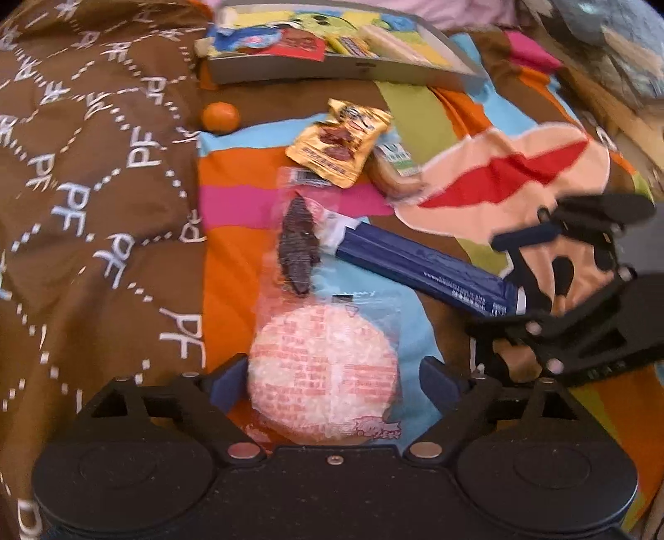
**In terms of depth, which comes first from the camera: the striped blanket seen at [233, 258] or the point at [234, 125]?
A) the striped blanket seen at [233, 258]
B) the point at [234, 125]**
A)

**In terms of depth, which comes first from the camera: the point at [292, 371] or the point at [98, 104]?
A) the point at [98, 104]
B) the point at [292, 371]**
B)

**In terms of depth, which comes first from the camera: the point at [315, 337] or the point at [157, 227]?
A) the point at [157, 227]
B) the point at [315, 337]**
B)

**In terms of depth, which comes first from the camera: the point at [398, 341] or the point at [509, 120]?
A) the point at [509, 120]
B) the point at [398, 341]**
B)

